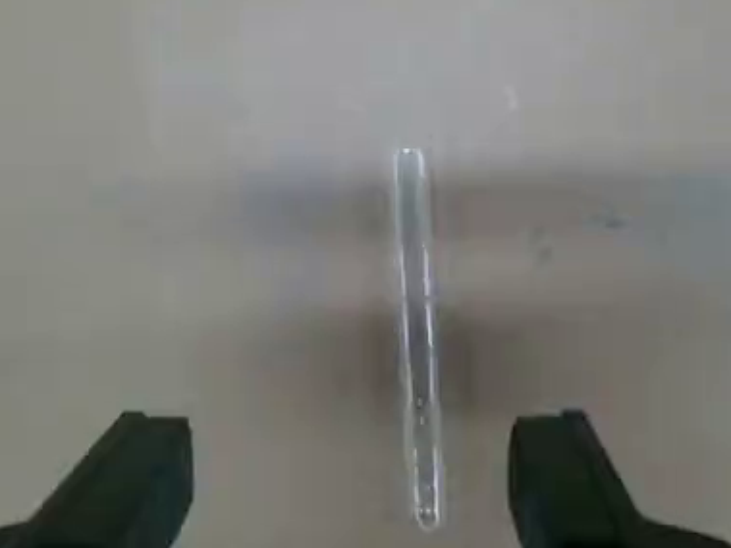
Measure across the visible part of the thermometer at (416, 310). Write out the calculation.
Real size ≈ 18.3 cm
Endpoints: (409, 149), (427, 528)
Apparent size = √((427 − 409)² + (528 − 149)²) = 379 px
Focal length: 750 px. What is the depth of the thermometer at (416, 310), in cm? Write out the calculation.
Depth = focal length × real size / apparent size = 750 × 18.3 / 379 = 36.2 cm
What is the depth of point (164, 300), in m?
0.352
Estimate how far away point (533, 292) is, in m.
0.347
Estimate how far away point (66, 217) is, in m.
0.350
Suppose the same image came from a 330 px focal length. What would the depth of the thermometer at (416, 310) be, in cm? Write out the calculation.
Depth = focal length × real size / apparent size = 330 × 18.3 / 379 = 15.9 cm
